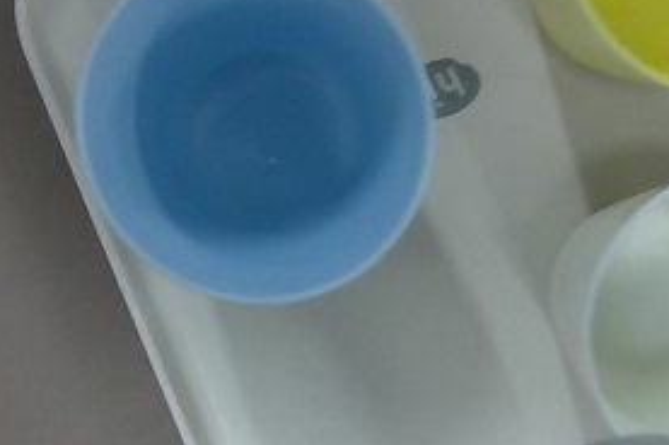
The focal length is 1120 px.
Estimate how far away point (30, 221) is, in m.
0.311
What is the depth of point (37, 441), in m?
0.320
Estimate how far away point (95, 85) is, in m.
0.229
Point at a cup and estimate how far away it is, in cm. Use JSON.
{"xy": [252, 95], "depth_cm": 29.0}
